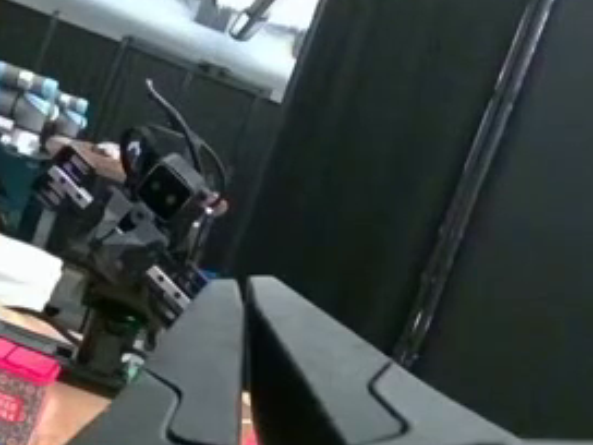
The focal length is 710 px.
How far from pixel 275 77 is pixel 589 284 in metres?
3.491

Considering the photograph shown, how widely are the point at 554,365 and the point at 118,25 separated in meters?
3.959

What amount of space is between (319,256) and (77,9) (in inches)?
146.88

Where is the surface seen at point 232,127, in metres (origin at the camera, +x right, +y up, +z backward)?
(-0.385, 0.553, -4.106)

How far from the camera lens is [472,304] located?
1.469 metres

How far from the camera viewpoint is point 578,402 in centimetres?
147.7

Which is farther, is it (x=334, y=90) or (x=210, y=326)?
(x=334, y=90)

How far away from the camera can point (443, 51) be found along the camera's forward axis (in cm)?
154.2

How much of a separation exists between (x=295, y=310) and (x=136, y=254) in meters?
0.500

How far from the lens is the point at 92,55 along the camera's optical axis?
4.650m

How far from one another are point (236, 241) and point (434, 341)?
523 millimetres

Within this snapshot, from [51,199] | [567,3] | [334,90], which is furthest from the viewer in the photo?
[334,90]

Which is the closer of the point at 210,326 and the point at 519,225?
the point at 210,326

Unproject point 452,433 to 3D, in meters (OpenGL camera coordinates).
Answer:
(0.013, -0.018, -0.067)

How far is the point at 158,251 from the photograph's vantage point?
1.958 ft

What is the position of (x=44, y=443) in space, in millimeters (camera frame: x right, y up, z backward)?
(-216, -191, -588)

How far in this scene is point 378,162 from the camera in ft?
5.220

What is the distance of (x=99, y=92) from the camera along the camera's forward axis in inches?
183.31

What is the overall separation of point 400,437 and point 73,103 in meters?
3.460

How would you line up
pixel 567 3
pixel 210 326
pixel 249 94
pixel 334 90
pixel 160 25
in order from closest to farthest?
pixel 210 326
pixel 567 3
pixel 334 90
pixel 249 94
pixel 160 25

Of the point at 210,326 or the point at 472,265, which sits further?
the point at 472,265

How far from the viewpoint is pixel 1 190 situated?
2536 millimetres

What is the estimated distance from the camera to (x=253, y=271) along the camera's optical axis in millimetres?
1689
